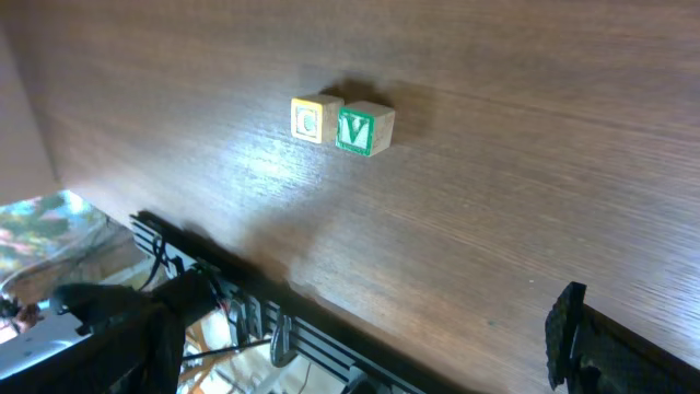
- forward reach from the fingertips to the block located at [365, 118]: 169 mm
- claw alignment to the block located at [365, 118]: right: 12 mm, up: 19 mm
